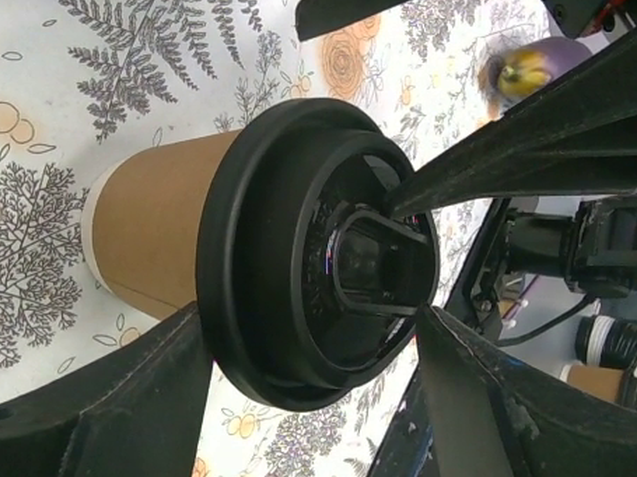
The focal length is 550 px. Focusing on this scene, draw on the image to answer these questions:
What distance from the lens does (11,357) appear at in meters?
0.187

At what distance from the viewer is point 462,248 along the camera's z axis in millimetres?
486

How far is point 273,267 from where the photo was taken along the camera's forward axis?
0.415 ft

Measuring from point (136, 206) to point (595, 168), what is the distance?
139 mm

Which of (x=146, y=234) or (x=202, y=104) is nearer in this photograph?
(x=146, y=234)

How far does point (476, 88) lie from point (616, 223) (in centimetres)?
16.6

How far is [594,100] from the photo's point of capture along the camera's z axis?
0.119 meters

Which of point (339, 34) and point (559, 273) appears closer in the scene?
point (339, 34)

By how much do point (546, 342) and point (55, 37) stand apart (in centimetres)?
72.5

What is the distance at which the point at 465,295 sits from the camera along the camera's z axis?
0.499 meters

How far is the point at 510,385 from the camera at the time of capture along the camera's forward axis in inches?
3.43

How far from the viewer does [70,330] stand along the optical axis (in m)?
0.203

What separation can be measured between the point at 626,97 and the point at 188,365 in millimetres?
111

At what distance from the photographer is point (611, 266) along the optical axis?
0.457 metres

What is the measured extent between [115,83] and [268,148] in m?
0.105

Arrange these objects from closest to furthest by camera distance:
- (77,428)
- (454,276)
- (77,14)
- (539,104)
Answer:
(77,428), (539,104), (77,14), (454,276)

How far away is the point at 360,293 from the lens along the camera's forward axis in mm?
152

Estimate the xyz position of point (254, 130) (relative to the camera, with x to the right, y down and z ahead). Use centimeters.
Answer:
(-1.6, -2.7, 13.6)

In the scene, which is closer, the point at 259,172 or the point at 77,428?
the point at 77,428

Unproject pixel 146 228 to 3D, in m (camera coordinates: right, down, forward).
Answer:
(-0.052, -0.003, 0.166)

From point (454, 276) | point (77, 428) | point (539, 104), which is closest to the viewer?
point (77, 428)

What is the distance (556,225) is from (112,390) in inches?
19.91

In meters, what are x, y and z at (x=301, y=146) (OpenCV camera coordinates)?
(-0.004, -0.023, 0.139)
